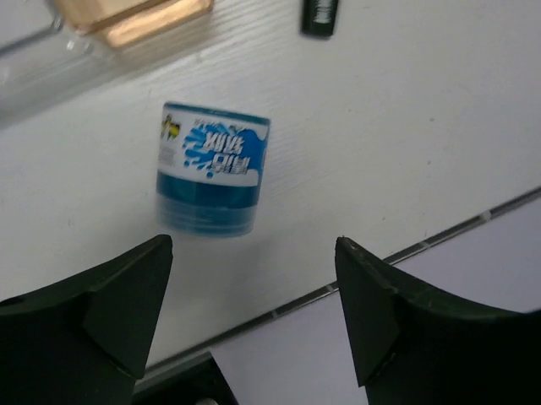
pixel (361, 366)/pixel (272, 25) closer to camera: pixel (361, 366)
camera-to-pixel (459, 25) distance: 9.9 in
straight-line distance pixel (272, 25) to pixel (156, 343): 10.1 in
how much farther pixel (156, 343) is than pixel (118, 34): 2.4 in
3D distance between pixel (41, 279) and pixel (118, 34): 7.0 in
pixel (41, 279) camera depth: 9.2 in
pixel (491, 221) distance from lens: 12.0 in
